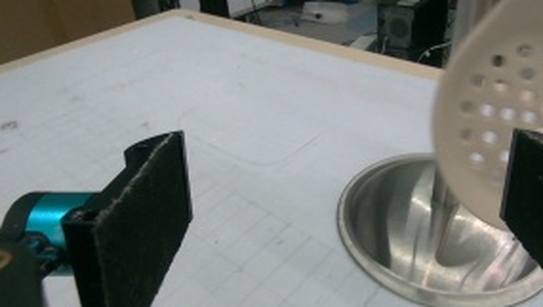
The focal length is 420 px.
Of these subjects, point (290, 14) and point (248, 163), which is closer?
point (248, 163)

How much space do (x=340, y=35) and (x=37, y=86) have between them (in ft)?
6.81

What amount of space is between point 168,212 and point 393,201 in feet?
0.75

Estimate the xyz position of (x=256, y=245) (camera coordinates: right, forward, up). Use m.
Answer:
(-0.010, 0.284, -0.062)

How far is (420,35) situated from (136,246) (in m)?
1.77

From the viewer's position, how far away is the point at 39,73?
590 mm

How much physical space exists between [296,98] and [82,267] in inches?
15.47

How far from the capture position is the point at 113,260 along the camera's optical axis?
0.227 ft

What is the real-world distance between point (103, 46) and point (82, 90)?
0.505 ft

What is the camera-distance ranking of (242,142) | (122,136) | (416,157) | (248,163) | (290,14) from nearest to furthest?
(416,157)
(248,163)
(242,142)
(122,136)
(290,14)

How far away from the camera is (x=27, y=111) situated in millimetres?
492

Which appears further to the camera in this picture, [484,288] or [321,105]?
[321,105]

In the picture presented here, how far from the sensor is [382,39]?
5.639 feet

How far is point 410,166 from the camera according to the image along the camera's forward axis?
0.32 metres

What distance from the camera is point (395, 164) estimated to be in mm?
330

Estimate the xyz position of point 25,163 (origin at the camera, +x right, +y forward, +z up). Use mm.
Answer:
(-227, 402, -8)

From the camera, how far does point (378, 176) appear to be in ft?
1.05

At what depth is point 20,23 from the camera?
5.933ft

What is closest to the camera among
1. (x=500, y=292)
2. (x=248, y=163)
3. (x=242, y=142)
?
(x=500, y=292)

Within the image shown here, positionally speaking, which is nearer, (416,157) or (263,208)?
(263,208)

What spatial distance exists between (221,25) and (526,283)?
62.9cm

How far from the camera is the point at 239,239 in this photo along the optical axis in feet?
0.95

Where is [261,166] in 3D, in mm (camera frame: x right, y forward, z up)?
(-7, 355, -11)
